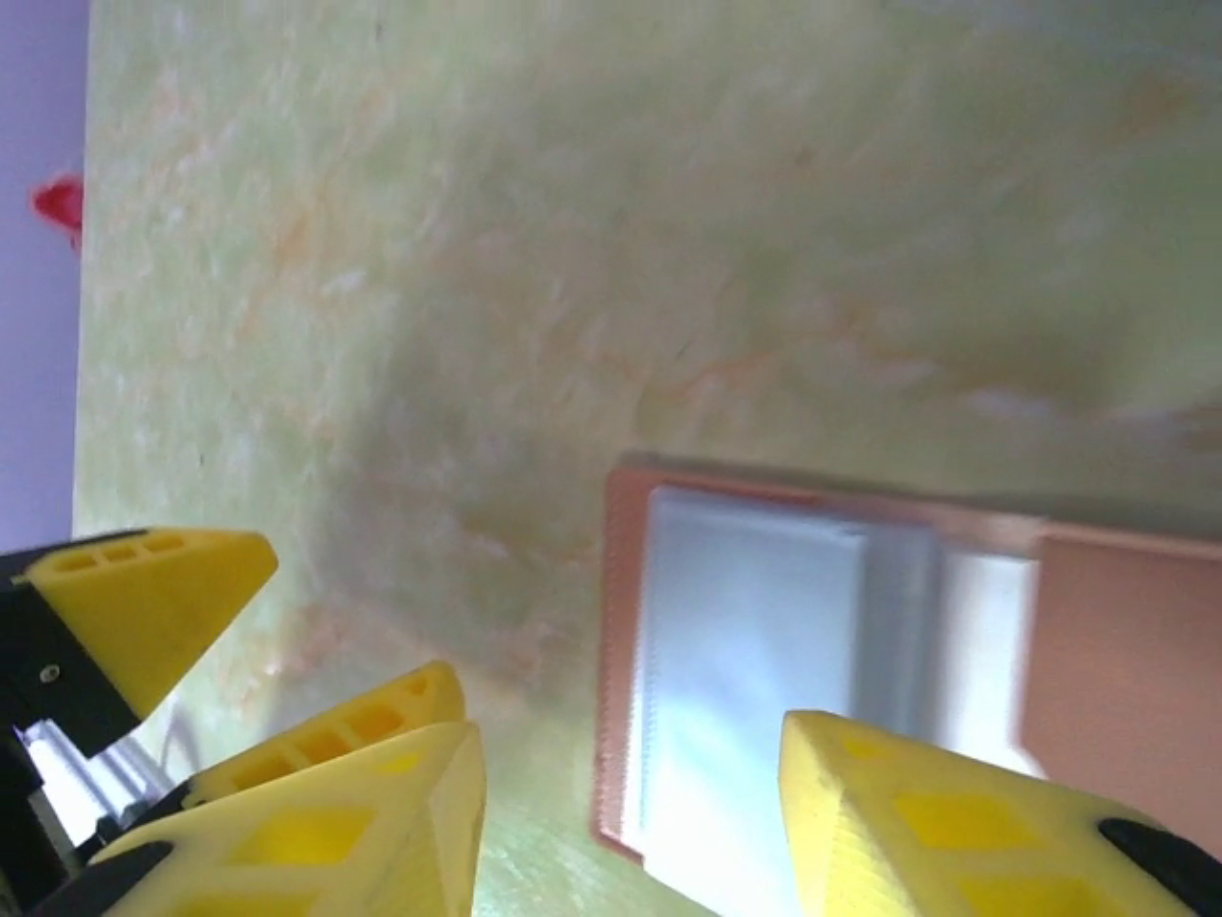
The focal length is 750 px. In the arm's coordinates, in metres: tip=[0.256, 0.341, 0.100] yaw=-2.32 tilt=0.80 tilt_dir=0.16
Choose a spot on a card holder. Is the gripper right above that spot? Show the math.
Card holder: pixel (764, 669)
Going straight down, the gripper lands at: (870, 637)
Offset right in the picture ≈ -0.024 m
Offset up in the picture ≈ -0.009 m
Picture right, in the arm's axes = (cos(yaw), sin(yaw)) = (cos(-2.32), sin(-2.32)) = (-0.681, -0.732)
Picture up, in the arm's axes = (-sin(yaw), cos(yaw)) = (0.732, -0.681)
Move = offset right * picture right + offset up * picture up = -0.024 * (-0.681, -0.732) + (-0.009) * (0.732, -0.681) = (0.010, 0.024) m
Goal = tip + move = (0.256, 0.341) + (0.010, 0.024) = (0.266, 0.365) m
Length of the move = sqrt(0.010^2 + 0.024^2) = 0.026 m
Lined up (within 0.02 m)? 0.026 >= 0.02, so no
